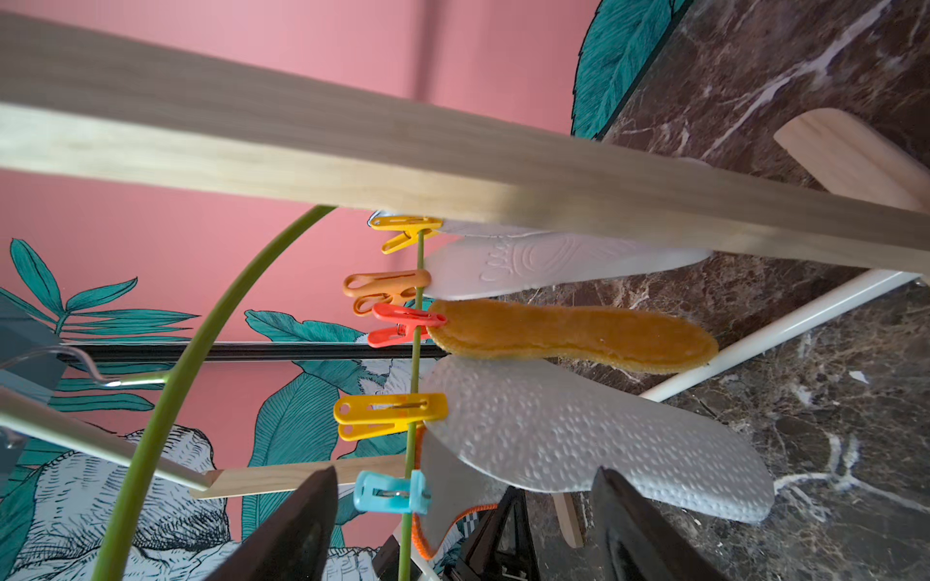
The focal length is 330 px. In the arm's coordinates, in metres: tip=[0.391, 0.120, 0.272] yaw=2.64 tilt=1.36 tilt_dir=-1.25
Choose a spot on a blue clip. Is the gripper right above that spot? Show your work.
Blue clip: at (391, 493)
Spot straight below the gripper: right of the picture
Offset right in the picture ≈ -0.078 m
Offset up in the picture ≈ -0.020 m
Picture right, in the arm's axes = (cos(yaw), sin(yaw)) = (cos(2.64), sin(2.64)) = (-0.877, 0.481)
Picture up, in the arm's axes = (-sin(yaw), cos(yaw)) = (-0.481, -0.877)
Move = offset right × picture right + offset up × picture up = -0.078 × (-0.877, 0.481) + (-0.020) × (-0.481, -0.877) = (0.078, -0.020) m
Goal = tip + move = (0.391, 0.120) + (0.078, -0.020) = (0.469, 0.100) m
Distance to move = √(0.078² + (-0.020)²) = 0.081 m
Lined up (within 0.02 m)? 0.081 ≥ 0.02, so no
